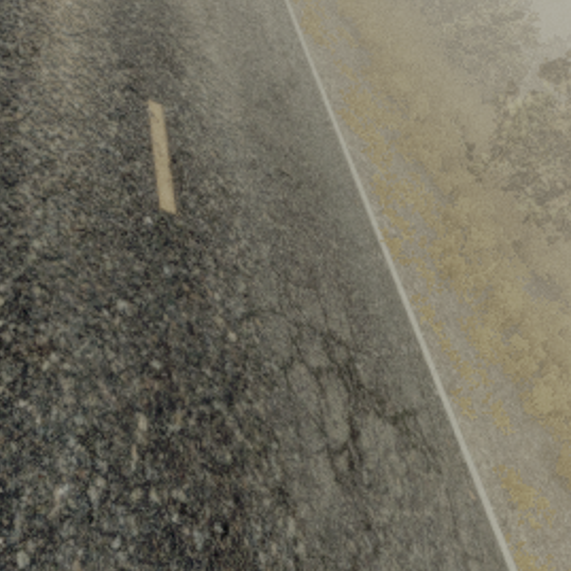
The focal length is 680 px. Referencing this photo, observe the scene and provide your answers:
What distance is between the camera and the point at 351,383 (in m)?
6.91

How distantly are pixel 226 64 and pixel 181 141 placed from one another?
2.59 metres

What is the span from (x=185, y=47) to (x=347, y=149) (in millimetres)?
3088

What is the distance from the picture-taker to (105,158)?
664cm

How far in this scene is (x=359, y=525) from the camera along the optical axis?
5.74 m

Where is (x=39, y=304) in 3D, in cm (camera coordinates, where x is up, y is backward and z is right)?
(-11, -515, -171)

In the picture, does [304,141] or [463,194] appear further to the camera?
[463,194]

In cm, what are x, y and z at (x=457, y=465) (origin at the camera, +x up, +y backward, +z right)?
(-193, -731, 188)

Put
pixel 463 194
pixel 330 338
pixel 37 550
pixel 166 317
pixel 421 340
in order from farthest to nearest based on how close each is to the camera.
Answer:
1. pixel 463 194
2. pixel 421 340
3. pixel 330 338
4. pixel 166 317
5. pixel 37 550

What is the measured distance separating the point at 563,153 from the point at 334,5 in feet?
22.8

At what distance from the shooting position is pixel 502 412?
907cm

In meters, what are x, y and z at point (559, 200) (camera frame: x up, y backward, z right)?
(1.83, -13.81, 5.90)

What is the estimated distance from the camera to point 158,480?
4837 mm

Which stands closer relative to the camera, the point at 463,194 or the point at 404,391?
the point at 404,391

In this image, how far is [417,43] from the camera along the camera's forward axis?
66.6 feet

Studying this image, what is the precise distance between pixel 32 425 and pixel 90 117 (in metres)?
3.45

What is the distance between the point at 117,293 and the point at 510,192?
1211 centimetres

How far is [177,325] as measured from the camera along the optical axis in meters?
5.84

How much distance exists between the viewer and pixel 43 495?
14.2 ft

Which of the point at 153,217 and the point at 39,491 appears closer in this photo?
the point at 39,491

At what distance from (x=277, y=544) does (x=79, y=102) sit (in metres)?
4.54

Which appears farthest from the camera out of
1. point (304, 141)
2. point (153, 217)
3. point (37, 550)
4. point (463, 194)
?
point (463, 194)

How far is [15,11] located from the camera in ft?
23.8
